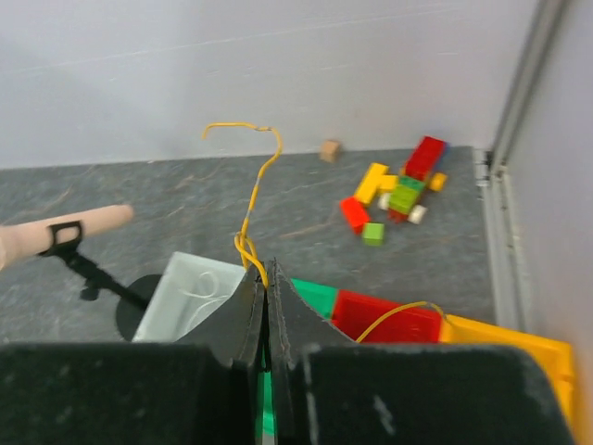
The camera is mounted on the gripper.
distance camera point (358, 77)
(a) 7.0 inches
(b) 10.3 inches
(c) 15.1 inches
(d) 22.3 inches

d

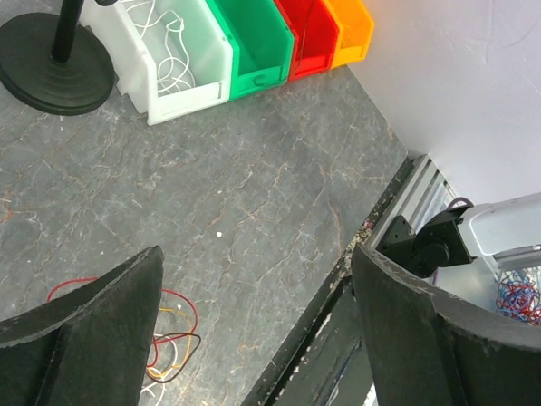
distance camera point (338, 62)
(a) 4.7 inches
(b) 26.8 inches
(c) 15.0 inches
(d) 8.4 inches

b

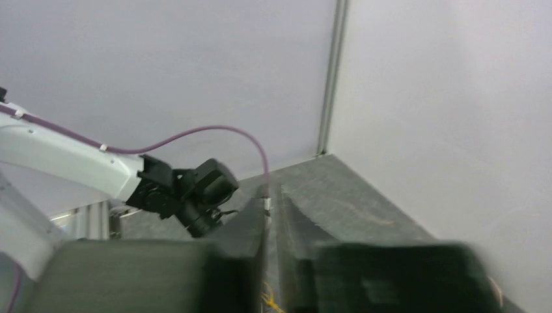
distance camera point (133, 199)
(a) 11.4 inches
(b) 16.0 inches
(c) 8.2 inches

b

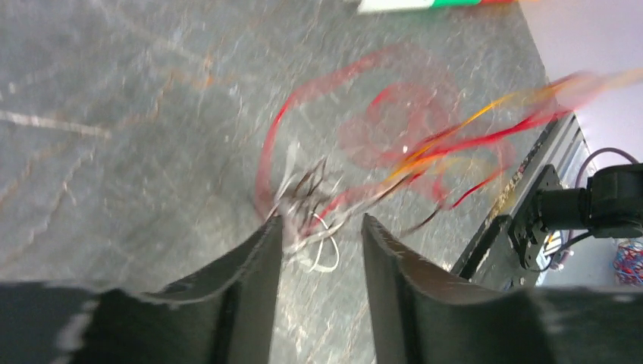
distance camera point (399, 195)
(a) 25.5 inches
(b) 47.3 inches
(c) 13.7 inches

c

